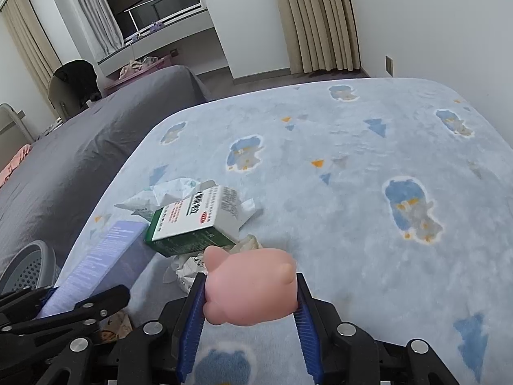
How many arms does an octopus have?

Eight arms

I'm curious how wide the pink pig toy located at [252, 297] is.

approximately 0.038 m

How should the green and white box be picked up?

Grip it gently by its sides so the box doesn't get crushed.

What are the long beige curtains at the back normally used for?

Blocking light and giving privacy

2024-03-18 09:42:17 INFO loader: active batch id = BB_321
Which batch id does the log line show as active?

The active batch id is BB_321.

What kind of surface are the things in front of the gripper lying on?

They are lying on light blue fabric printed with small cartoon figures.

